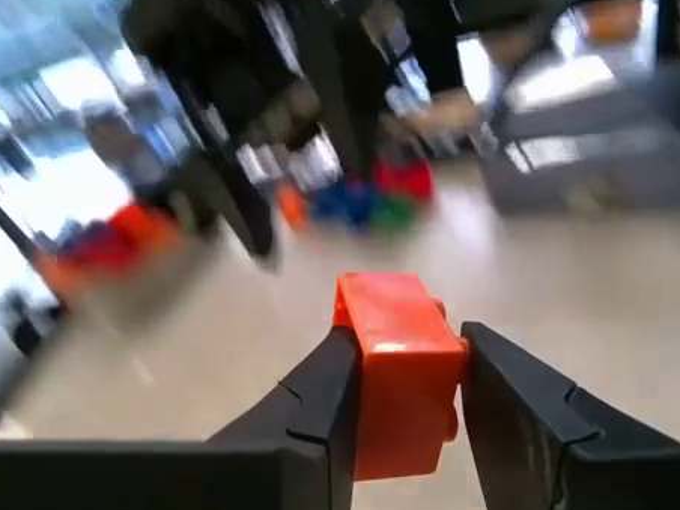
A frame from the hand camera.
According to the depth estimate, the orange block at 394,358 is 8.5 cm from the camera.
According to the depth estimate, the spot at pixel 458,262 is 45.6 cm from the camera.
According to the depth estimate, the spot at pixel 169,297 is 56.0 cm from the camera.
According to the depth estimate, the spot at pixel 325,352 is 8.9 cm from the camera.
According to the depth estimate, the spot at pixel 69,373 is 51.5 cm from the camera.
